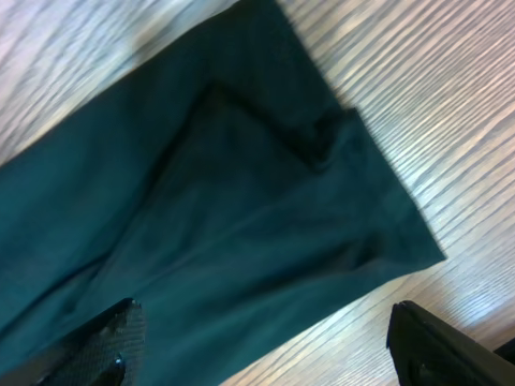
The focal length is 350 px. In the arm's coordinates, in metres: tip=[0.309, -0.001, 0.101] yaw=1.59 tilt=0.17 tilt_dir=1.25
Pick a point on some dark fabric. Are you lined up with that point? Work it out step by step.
Dark fabric: at (206, 199)
Where the gripper would land: (235, 166)
Error right in the image ≈ -0.017 m
Error up in the image ≈ -0.020 m
Image right, in the arm's axes = (cos(yaw), sin(yaw)) = (cos(1.59), sin(1.59)) = (-0.019, 1.000)
Image up, in the arm's axes = (-sin(yaw), cos(yaw)) = (-1.000, -0.019)
Move = error right × image right + error up × image up = -0.017 × (-0.019, 1.000) + (-0.020) × (-1.000, -0.019) = (0.020, -0.017) m
Goal = tip + move = (0.309, -0.001) + (0.020, -0.017) = (0.329, -0.018) m
Distance to move = √(0.020² + (-0.017)²) = 0.026 m
Lined up (within 0.02 m)? 0.026 ≥ 0.02, so no
